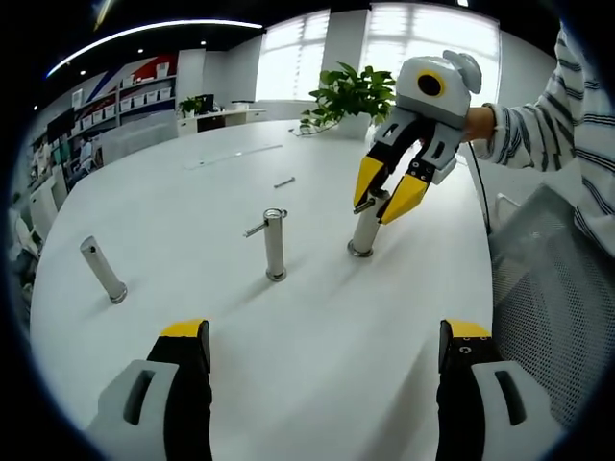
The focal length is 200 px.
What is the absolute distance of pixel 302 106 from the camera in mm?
2817

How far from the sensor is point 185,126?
1954mm

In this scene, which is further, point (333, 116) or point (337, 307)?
point (333, 116)

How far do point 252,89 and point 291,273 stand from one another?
14.942 ft

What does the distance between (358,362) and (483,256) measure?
25.5 centimetres

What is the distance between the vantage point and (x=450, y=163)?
0.15 m

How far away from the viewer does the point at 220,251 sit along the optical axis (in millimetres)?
191

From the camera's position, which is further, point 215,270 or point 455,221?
point 455,221

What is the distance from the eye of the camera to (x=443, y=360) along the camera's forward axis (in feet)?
0.23

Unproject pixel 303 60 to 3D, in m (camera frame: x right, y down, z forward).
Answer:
(-0.295, -2.847, 2.421)

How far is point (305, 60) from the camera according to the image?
240.4 centimetres

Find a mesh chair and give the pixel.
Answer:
(557, 307)

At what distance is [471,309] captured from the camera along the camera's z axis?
159 mm

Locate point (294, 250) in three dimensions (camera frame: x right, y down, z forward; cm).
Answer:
(-2.7, 1.6, 20.7)

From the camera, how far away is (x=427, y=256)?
8.72 inches

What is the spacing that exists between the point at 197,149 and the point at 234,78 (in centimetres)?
466.9

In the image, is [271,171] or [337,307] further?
[271,171]

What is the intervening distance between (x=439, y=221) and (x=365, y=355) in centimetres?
26.6
